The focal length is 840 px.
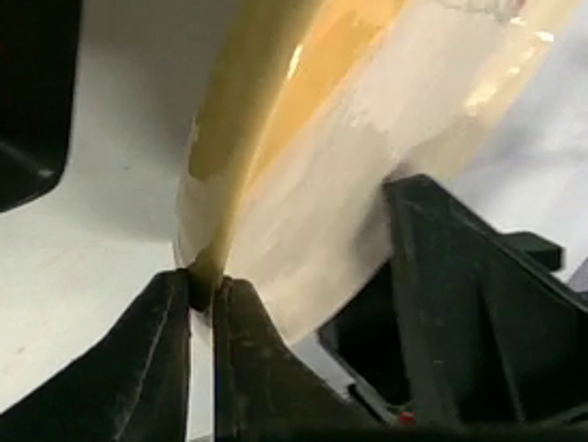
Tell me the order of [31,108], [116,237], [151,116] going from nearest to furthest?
[31,108] → [151,116] → [116,237]

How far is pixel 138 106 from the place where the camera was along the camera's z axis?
0.207 meters

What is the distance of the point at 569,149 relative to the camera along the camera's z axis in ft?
1.533

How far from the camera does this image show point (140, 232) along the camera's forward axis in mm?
245

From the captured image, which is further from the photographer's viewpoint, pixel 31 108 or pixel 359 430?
pixel 31 108

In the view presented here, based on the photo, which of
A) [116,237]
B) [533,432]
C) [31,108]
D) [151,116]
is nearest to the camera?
[533,432]

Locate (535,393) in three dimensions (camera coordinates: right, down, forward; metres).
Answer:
(0.072, 0.052, 0.260)

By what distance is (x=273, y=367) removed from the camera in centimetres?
9.9

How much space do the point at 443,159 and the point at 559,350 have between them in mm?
68

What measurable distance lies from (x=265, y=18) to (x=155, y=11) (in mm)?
73

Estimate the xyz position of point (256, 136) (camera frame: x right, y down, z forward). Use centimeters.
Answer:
(-0.6, -1.3, 13.2)

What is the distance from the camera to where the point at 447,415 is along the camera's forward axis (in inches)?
9.07

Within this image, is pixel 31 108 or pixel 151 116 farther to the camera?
pixel 151 116

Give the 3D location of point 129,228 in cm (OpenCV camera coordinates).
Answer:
(-4.7, 0.2, 24.0)

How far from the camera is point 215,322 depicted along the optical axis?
0.129 meters

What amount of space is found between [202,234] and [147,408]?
5.2 centimetres

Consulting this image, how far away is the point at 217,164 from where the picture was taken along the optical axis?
13.5 centimetres

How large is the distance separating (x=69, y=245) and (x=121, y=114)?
0.143 feet

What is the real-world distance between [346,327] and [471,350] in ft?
0.195

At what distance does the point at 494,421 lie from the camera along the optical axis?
253mm

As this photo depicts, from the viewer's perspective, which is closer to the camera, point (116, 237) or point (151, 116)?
point (151, 116)

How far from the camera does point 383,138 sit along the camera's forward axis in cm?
22.8
